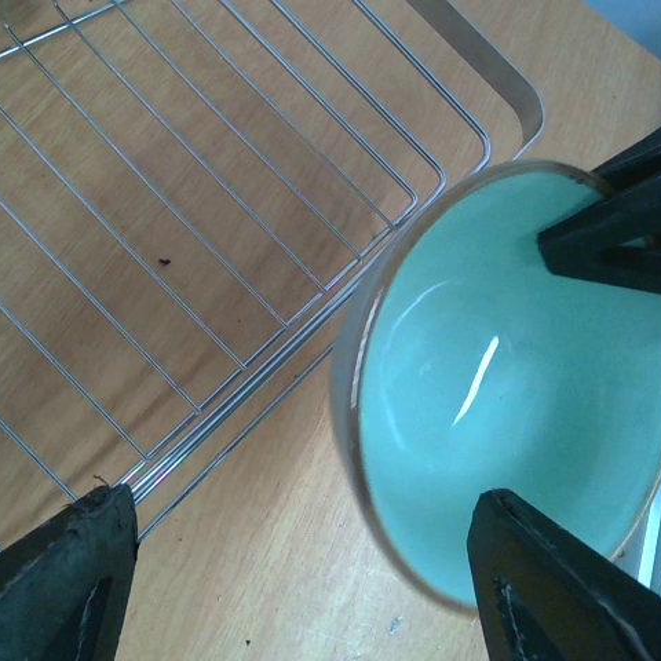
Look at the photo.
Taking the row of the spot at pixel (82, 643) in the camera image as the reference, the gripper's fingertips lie above it.
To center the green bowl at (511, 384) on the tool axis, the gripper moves 3 inches right and 1 inch down.
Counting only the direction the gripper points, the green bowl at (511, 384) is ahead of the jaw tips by 4 inches.
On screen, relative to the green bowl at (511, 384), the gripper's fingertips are lower.
